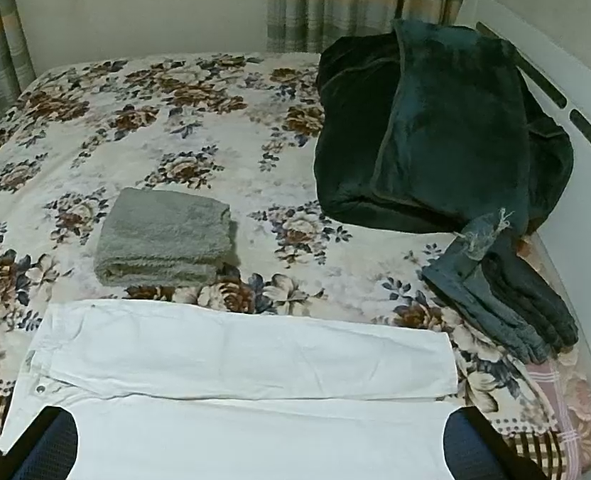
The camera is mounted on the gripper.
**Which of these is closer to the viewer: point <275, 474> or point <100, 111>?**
point <275, 474>

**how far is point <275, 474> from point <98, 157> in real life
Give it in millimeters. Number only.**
1029

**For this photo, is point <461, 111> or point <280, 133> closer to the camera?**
point <461, 111>

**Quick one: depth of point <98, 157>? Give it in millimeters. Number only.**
1218

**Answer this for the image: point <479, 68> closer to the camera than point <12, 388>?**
no

